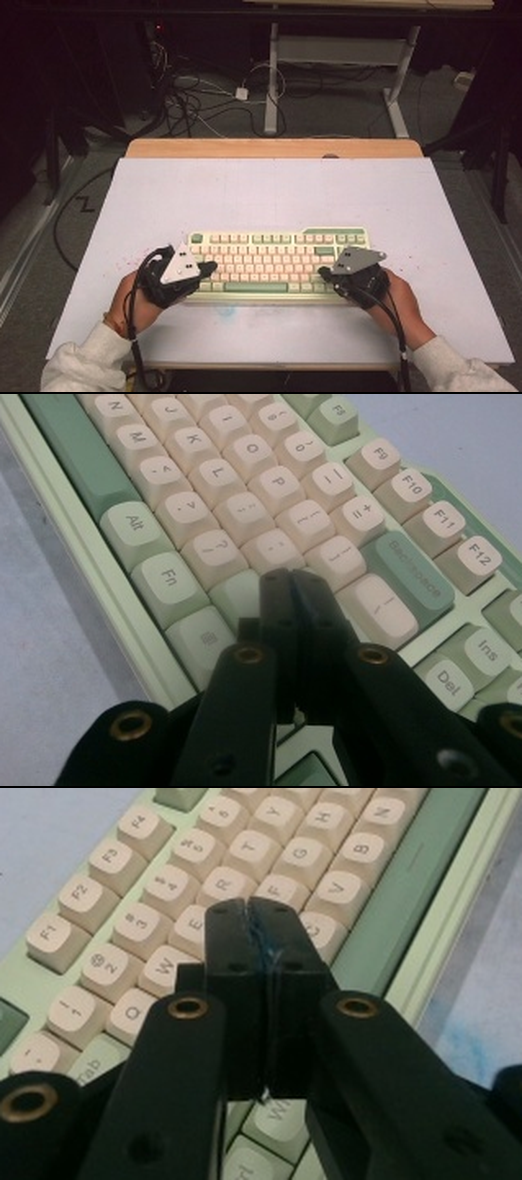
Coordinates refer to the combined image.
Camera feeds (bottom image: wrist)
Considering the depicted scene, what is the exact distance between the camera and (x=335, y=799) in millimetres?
180

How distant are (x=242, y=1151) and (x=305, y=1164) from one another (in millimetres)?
18

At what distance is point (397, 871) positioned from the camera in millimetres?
161

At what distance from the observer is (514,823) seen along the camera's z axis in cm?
19.7

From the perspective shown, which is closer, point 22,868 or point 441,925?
point 441,925

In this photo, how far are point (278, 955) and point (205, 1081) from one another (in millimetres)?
34

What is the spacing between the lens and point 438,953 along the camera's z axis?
0.154 m

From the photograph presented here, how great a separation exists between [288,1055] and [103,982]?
86 mm

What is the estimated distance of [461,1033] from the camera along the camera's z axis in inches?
6.35

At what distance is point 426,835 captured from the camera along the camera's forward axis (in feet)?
0.543

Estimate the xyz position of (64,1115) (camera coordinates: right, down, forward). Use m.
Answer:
(-0.026, 0.017, 0.059)

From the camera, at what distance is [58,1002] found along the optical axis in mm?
150

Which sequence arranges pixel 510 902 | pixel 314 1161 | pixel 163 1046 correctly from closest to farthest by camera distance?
pixel 163 1046
pixel 314 1161
pixel 510 902

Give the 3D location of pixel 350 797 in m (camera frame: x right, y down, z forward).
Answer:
(0.034, -0.071, 0.178)

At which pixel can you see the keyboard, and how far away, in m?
(282, 832), 0.176 m

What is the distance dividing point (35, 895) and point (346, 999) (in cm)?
19.7

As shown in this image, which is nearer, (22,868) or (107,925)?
(107,925)

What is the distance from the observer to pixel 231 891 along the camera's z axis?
0.543ft
